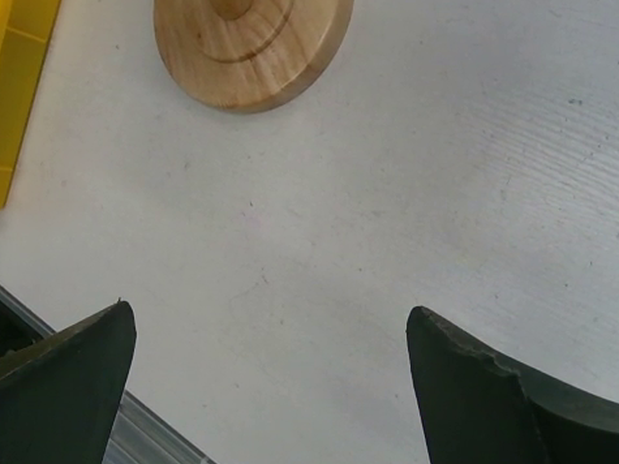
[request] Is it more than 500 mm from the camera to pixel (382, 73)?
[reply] Nope.
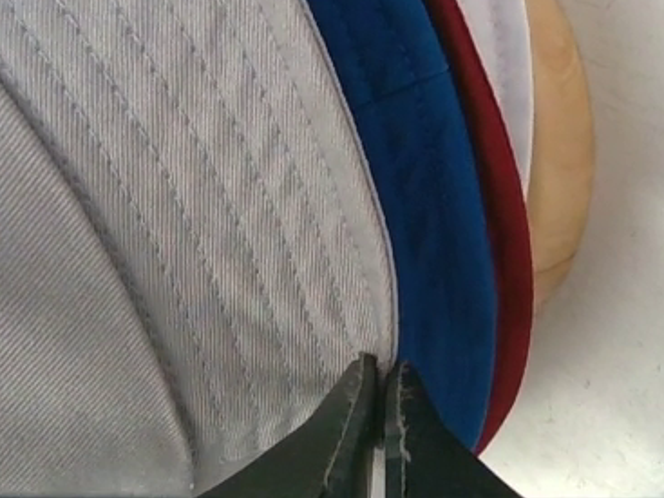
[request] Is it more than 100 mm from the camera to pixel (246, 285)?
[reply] Yep.
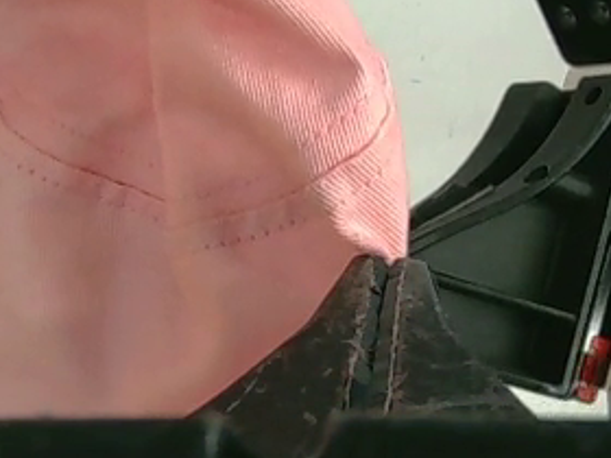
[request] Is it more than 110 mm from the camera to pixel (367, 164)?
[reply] Yep.
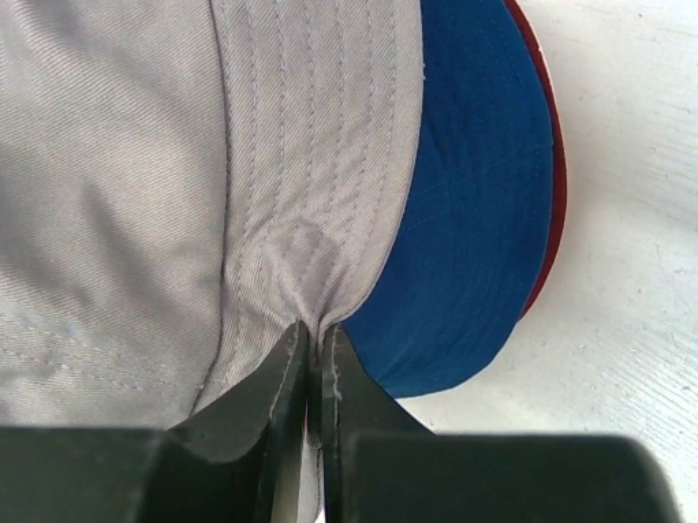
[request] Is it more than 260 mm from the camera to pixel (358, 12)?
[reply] Nope.
